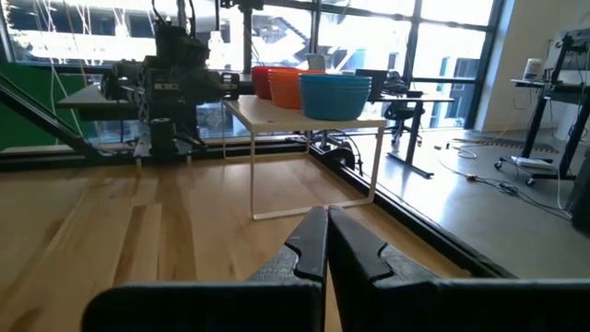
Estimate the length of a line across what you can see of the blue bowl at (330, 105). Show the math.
Actual span ≈ 9.9 cm
Edge pixels: (302, 101), (364, 105)
Apparent span = √((364 − 302)² + (105 − 101)²) = 62 px
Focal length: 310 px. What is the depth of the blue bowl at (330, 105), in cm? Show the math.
Depth = focal length × actual span / apparent span = 310 × 9.9 / 62 = 49.5 cm
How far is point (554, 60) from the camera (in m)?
2.628
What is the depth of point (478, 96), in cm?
438.9
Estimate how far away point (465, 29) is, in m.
3.939
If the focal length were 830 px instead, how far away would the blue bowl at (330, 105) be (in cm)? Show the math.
Depth = focal length × actual span / apparent span = 830 × 9.9 / 62 = 132.5 cm
